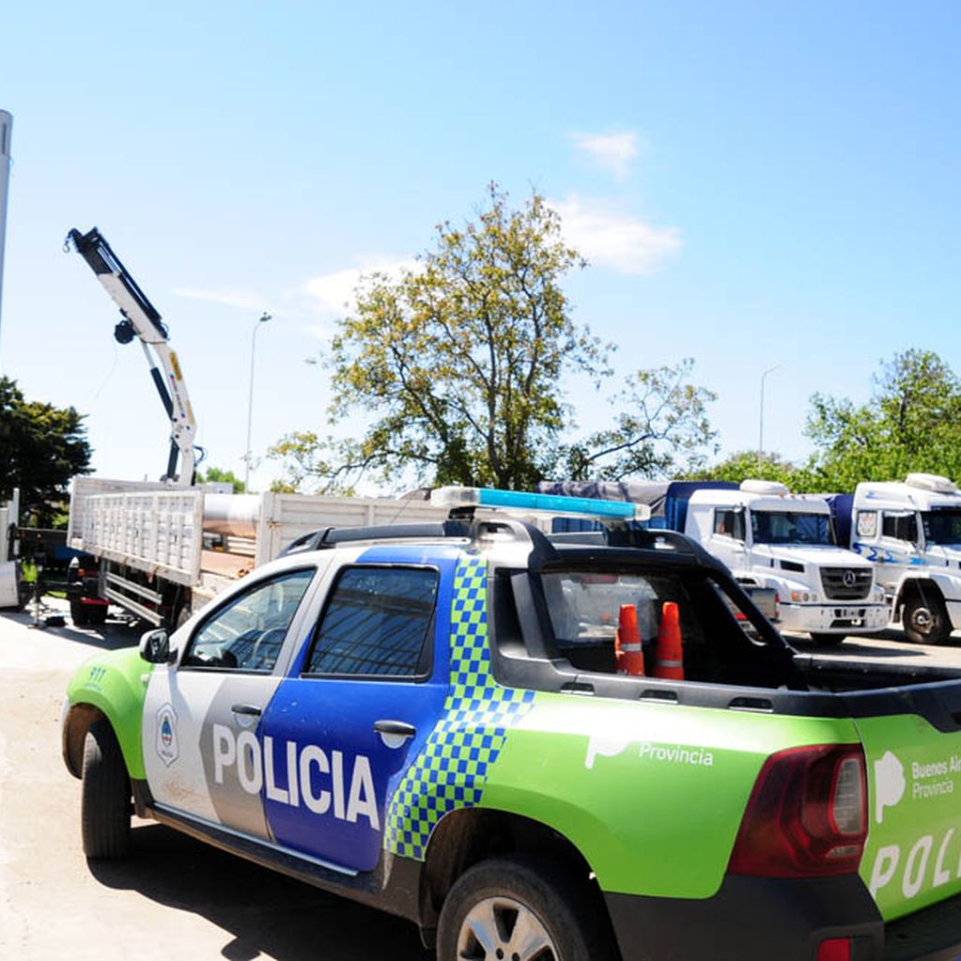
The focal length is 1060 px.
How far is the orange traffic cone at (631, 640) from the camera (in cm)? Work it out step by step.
Edge pixels: (626, 604), (631, 676)
Physical size ≈ 27.7 cm
Size in pixels = √((631 - 626)² + (676 - 604)²) = 72 px
Depth = focal length · physical size / size in pixels = 1060 · 27.7 / 72 = 407.8 cm
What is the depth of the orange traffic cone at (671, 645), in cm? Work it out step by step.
Edge pixels: (668, 601), (668, 679)
Physical size ≈ 31.4 cm
Size in pixels = 679 - 601 = 78 px
Depth = focal length · physical size / size in pixels = 1060 · 31.4 / 78 = 426.7 cm
